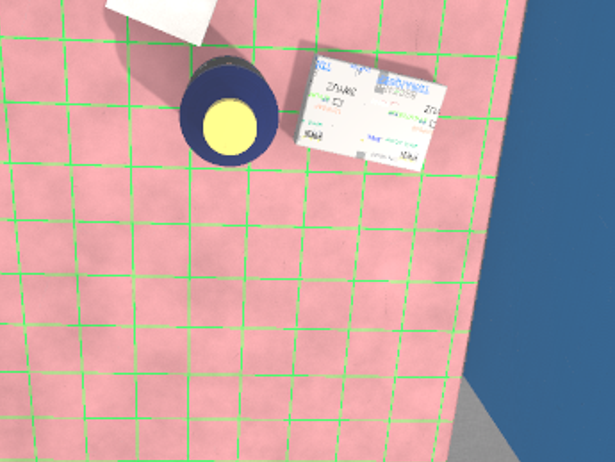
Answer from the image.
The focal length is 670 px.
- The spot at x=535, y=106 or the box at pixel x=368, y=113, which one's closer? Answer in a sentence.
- From the camera's viewpoint, the closer of the box at pixel x=368, y=113 and the spot at x=535, y=106 is the box at pixel x=368, y=113.
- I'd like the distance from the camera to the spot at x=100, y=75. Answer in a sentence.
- The z-distance from the camera to the spot at x=100, y=75 is 47.3 centimeters.
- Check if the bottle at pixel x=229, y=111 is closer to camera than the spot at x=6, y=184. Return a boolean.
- True
